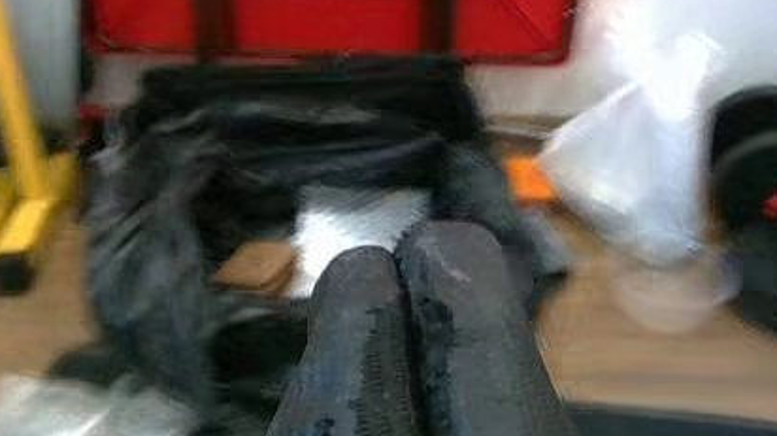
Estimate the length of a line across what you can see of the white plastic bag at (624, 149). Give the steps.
Physical size ≈ 35.3 cm
Edges: (617, 245), (635, 30)
Size in the image = √((635 - 617)² + (245 - 30)²) = 216 px
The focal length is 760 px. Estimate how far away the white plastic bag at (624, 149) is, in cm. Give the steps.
Depth = focal length × physical size / size in the image = 760 × 35.3 / 216 = 124.2 cm
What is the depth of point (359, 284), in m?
0.086
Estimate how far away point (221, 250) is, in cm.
98.1
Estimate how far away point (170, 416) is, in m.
0.850
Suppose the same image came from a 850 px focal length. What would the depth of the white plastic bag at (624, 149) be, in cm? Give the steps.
Depth = focal length × physical size / size in the image = 850 × 35.3 / 216 = 138.9 cm
